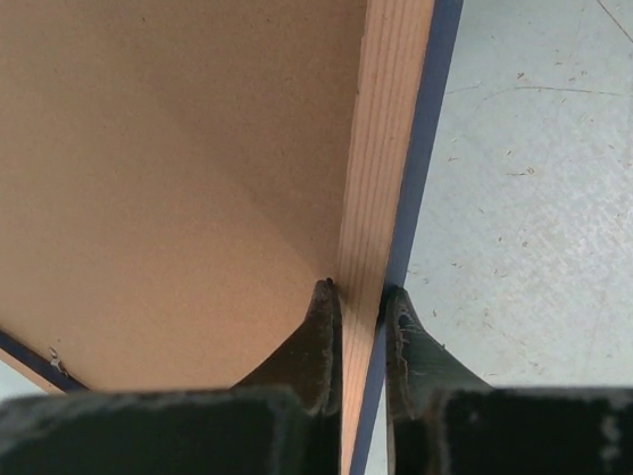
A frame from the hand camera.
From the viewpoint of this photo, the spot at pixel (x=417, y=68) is 0.101 m away.
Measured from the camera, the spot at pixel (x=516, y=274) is 0.209 m away.
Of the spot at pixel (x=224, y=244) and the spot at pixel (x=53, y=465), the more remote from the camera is the spot at pixel (x=224, y=244).
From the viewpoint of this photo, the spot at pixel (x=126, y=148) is 0.202 m away.
